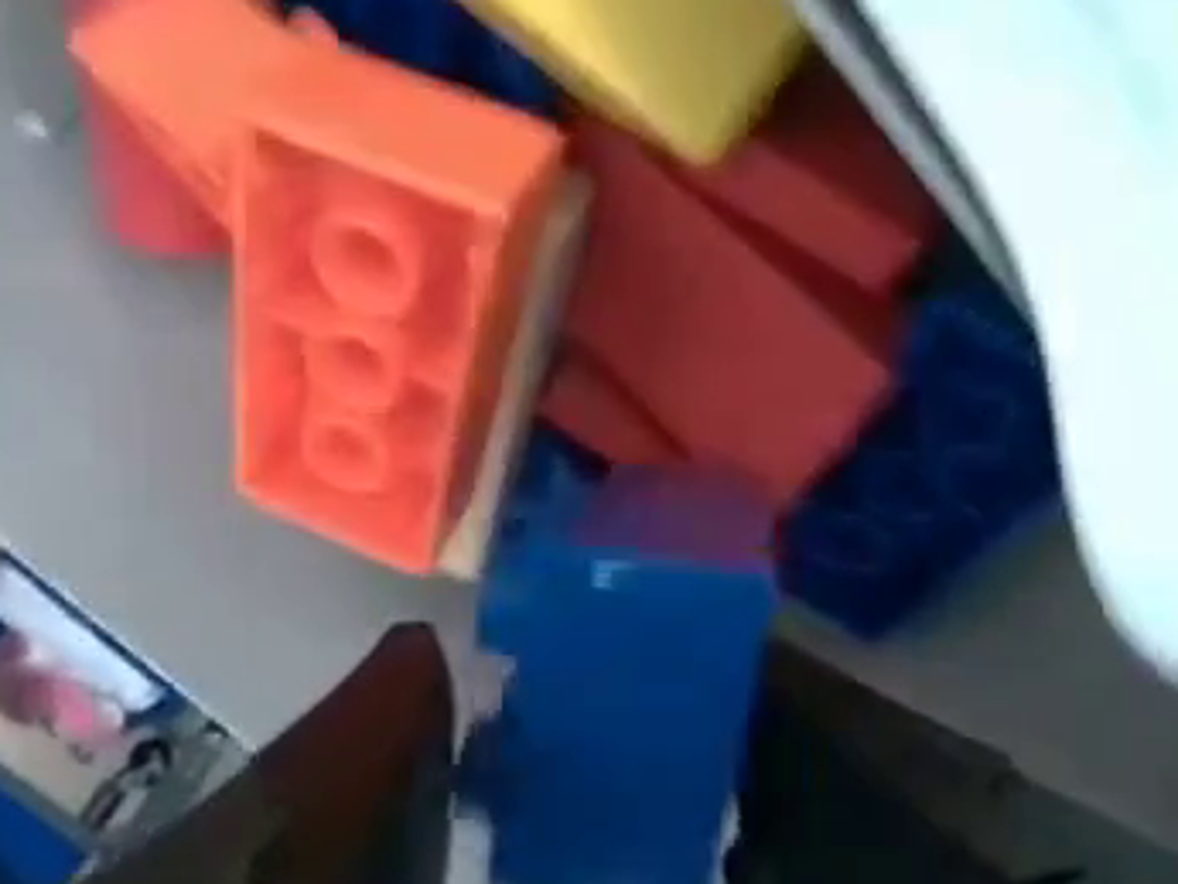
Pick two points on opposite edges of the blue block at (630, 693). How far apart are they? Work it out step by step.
Real span ≈ 2.1 cm
Opposite edges: (509, 669), (750, 717)
Span in pixels = √((750 − 509)² + (717 − 669)²) = 246 px
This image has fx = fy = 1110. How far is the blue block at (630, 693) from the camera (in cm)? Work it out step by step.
Depth = focal length × real span / span in pixels = 1110 × 2.1 / 246 = 9.5 cm
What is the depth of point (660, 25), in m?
0.110
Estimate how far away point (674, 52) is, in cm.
11.2
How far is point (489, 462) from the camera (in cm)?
15.4
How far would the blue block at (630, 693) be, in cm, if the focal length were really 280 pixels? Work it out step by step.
Depth = focal length × real span / span in pixels = 280 × 2.1 / 246 = 2.4 cm
